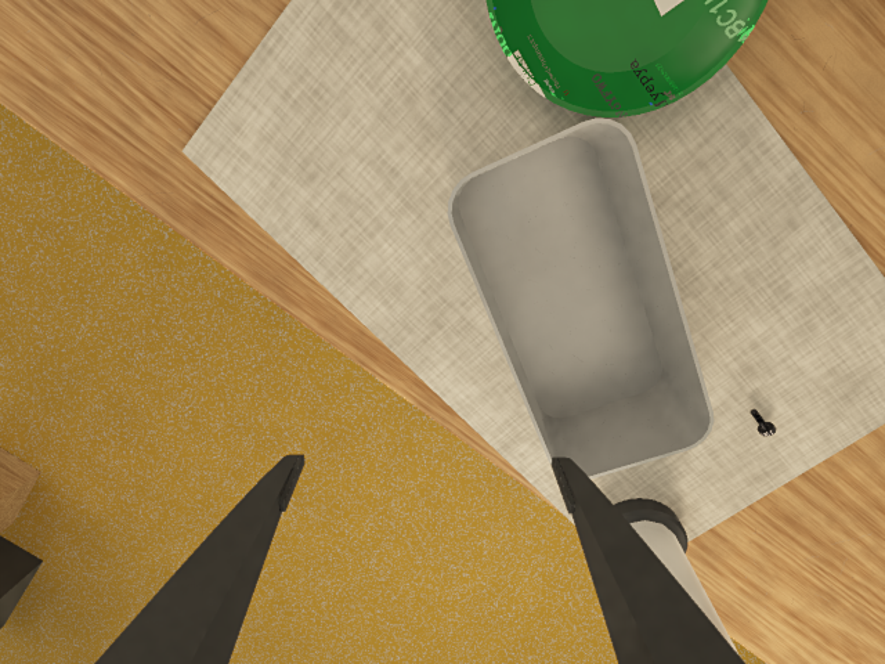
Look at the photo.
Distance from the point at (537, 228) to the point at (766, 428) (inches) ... 11.2
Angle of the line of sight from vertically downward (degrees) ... 19
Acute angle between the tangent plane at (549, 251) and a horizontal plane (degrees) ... 0
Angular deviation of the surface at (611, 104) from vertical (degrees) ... 56
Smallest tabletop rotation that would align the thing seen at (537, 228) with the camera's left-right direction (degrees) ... 67
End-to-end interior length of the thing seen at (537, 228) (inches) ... 9.5
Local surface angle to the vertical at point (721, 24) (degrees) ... 65
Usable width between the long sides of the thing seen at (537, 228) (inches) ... 4.7
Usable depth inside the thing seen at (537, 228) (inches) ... 3.7
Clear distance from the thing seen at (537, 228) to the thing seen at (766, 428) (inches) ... 3.4
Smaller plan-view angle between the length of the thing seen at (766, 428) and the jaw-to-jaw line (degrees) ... 47
